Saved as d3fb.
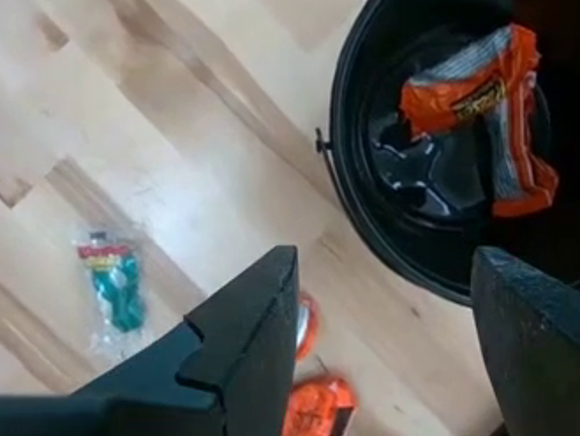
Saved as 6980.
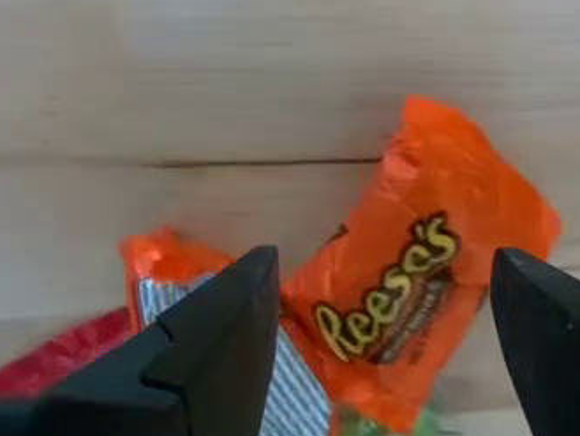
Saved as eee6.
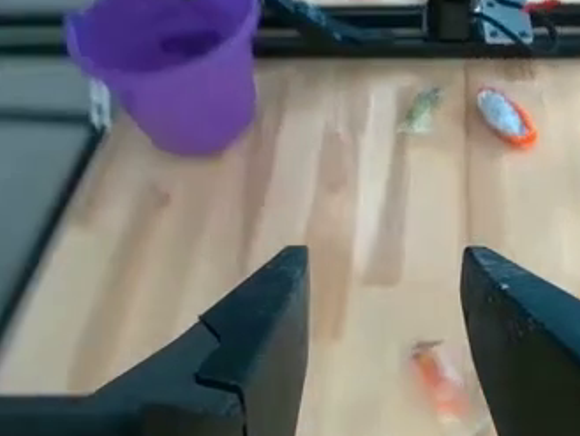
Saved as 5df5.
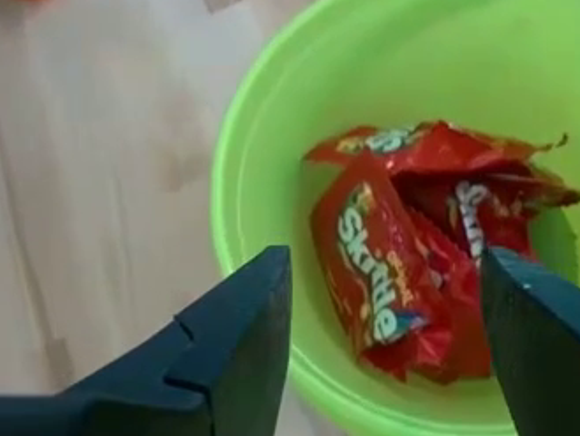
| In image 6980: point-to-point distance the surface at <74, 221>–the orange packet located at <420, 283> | 8.2 cm. |
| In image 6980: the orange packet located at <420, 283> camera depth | 12.1 cm. |
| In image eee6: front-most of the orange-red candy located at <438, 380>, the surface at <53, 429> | The surface at <53, 429>. |
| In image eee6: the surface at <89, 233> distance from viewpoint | 54.7 cm. |
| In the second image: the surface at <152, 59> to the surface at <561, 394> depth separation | 4.4 cm. |
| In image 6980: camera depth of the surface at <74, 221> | 14.1 cm. |
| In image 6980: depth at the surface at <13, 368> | 15.7 cm. |
